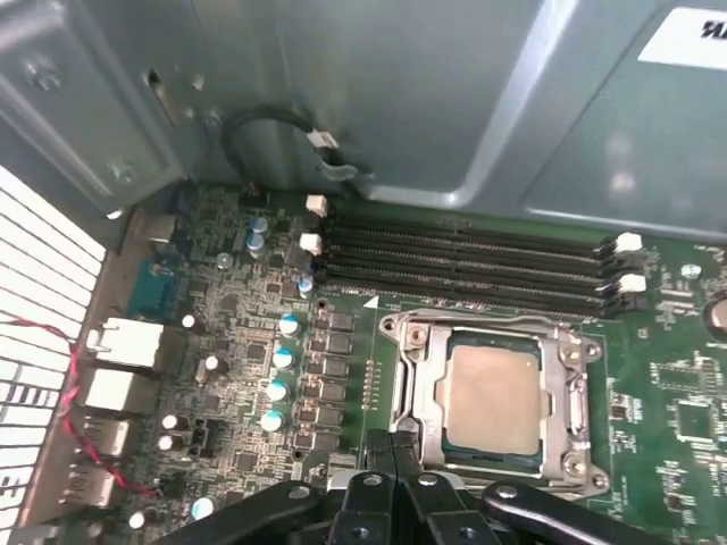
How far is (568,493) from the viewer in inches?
7.20

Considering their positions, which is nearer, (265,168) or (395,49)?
(395,49)

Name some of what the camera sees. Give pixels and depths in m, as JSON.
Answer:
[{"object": "cpu cover", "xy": [414, 385], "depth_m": 0.194}]

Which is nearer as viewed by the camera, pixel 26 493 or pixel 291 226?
pixel 26 493

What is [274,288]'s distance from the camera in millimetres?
212

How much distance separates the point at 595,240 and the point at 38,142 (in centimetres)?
23.2

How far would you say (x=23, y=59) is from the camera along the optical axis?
10.7 cm

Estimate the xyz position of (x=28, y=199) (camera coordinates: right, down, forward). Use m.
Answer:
(-0.100, -0.024, 0.134)

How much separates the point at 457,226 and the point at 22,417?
190 mm

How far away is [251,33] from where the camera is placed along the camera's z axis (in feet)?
0.477

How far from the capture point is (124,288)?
0.626ft

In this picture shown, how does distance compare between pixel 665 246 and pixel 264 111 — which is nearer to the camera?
pixel 264 111

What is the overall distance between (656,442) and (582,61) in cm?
16.1

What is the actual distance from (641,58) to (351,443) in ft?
0.564

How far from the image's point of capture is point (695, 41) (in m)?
0.127

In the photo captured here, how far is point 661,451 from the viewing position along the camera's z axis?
7.58 inches

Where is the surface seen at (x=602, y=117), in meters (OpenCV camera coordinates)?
(0.086, -0.057, 0.159)

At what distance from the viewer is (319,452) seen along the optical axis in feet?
0.619
